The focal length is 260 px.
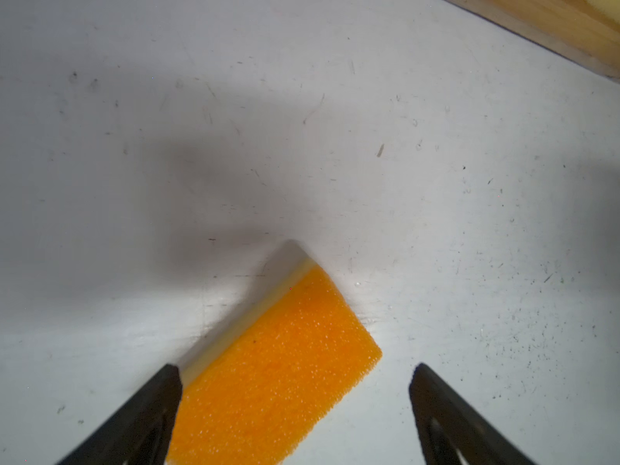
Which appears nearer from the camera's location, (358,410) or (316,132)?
(316,132)

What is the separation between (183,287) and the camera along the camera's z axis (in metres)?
0.14

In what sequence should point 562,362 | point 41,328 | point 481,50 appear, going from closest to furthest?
point 41,328
point 481,50
point 562,362

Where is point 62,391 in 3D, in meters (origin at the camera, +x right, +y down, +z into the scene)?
(-0.123, 0.074, 0.123)

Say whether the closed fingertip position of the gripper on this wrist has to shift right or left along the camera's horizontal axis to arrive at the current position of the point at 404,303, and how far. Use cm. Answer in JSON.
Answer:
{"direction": "right", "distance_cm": 7.2}

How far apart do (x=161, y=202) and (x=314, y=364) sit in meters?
0.12

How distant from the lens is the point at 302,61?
0.14 metres

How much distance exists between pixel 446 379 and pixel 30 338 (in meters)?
0.26

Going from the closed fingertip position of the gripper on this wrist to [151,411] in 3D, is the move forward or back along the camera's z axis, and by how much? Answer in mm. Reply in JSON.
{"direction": "back", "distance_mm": 20}

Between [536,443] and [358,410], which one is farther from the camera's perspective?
[536,443]

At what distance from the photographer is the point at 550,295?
0.778ft

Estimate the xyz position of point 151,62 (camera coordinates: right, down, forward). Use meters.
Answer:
(-0.076, -0.076, 0.118)

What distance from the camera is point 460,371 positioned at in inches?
8.38

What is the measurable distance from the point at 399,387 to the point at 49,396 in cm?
20.7

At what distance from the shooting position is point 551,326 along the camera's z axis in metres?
0.24

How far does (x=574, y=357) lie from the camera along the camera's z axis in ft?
0.85

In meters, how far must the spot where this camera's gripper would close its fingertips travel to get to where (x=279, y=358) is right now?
0.05

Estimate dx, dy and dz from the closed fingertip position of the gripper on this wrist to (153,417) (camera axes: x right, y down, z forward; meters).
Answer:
(-0.040, 0.003, -0.018)

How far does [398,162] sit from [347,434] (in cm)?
17.5

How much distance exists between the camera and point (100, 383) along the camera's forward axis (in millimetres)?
129

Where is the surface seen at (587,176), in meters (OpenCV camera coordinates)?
(0.232, -0.044, 0.234)

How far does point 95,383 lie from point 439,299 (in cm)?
21.6

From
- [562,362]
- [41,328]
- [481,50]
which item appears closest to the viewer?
[41,328]

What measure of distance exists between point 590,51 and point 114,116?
0.31 m

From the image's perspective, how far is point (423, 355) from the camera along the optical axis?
19.8 cm

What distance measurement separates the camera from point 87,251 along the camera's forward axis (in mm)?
119

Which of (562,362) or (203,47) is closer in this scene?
(203,47)
